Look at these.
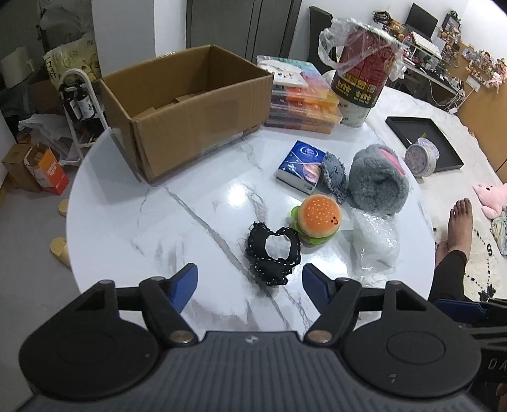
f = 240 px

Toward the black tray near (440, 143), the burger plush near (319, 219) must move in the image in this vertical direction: up.
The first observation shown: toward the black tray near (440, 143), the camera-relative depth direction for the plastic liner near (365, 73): farther
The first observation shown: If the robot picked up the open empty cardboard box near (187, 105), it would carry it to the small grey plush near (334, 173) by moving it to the right in the frame.
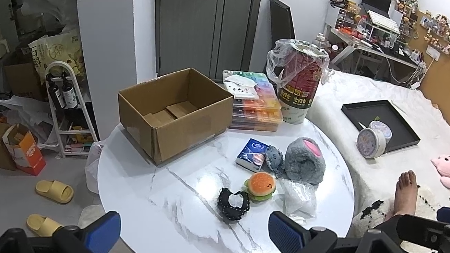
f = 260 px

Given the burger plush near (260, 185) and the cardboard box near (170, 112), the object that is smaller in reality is the burger plush.
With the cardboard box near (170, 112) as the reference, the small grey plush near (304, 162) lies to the right in the picture.
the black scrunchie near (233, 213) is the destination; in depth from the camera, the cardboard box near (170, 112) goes closer
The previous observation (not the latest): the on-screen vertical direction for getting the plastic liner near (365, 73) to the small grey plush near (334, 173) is down
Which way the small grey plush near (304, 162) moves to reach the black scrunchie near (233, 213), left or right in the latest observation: left.
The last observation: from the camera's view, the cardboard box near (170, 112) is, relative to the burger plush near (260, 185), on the left.
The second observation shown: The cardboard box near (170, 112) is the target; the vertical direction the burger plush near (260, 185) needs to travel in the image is up.
